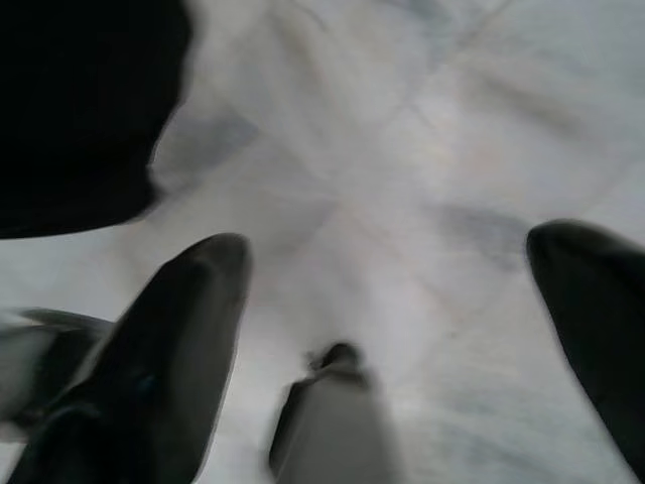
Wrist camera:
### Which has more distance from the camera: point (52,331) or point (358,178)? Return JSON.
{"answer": "point (358,178)"}

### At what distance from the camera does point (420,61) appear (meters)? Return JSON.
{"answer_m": 0.657}

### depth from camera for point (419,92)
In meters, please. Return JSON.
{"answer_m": 0.658}

